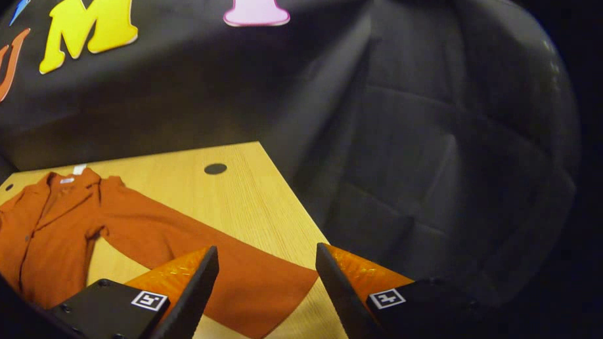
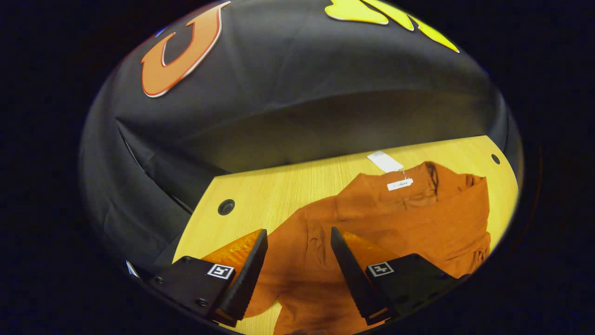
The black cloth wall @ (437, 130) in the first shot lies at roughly 45.5 cm from the camera.
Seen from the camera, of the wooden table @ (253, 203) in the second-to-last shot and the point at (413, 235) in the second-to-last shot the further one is the point at (413, 235) in the second-to-last shot.
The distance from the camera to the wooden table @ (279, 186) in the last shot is 35.7 cm.
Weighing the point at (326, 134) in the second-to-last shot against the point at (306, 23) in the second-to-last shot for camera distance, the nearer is the point at (306, 23) in the second-to-last shot.
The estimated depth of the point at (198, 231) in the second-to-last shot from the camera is 27.6 cm.
